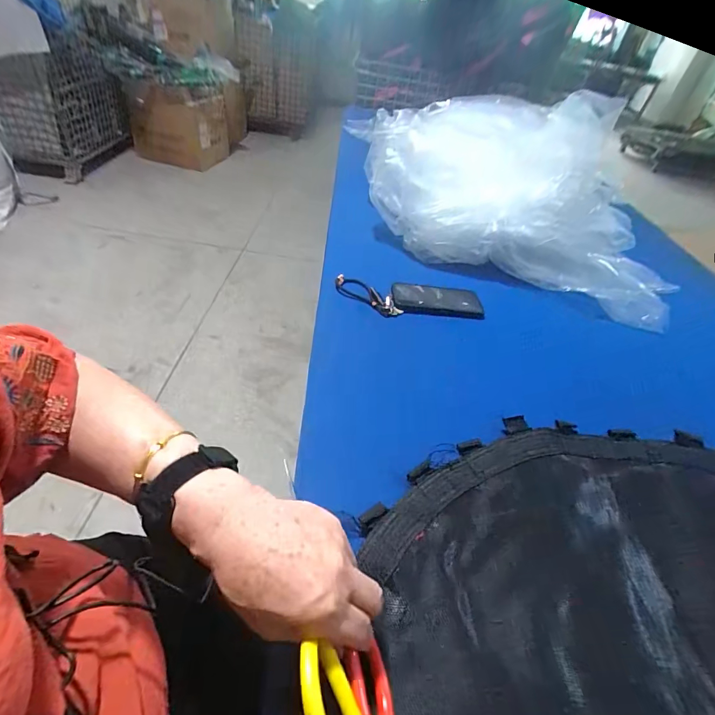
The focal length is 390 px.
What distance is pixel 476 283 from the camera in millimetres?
840

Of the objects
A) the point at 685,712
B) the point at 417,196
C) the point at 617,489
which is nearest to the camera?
the point at 685,712

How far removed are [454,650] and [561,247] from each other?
707 millimetres

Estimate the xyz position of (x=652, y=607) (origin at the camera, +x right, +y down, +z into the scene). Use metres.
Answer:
(0.296, 0.251, 0.394)

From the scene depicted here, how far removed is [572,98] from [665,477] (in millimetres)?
677

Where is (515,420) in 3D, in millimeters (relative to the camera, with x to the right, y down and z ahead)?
(208, 83, 518)

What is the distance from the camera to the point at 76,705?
26.6 centimetres

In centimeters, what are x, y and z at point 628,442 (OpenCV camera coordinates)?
(35.8, 11.3, 51.9)

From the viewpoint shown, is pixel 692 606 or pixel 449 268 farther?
pixel 449 268

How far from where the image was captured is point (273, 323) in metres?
1.77

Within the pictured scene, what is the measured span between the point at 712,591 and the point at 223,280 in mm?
1983

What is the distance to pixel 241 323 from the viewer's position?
1.77 metres

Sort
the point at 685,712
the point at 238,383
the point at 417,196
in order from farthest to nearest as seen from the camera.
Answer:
the point at 238,383 → the point at 417,196 → the point at 685,712

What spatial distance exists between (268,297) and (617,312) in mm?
1510

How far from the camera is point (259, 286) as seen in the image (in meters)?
2.00

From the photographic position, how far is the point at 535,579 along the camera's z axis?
1.291 ft

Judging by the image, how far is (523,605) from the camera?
0.37 metres

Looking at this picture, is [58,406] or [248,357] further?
[248,357]

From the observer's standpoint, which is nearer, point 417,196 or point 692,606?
point 692,606

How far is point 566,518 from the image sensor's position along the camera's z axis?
1.454 feet

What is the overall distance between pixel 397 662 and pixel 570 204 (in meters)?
0.81

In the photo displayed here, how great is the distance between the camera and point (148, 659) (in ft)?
1.10

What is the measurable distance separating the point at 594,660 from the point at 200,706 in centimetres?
36.6
